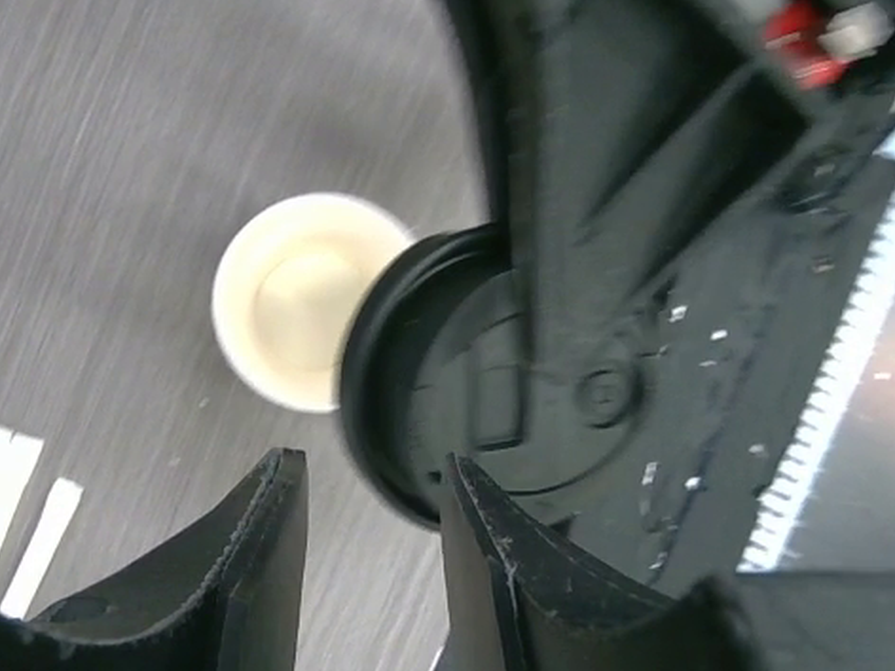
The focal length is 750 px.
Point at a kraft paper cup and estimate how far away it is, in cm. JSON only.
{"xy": [296, 275], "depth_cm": 39.3}
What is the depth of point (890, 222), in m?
0.438
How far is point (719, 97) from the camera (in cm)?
14.9
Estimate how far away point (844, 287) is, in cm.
43.5
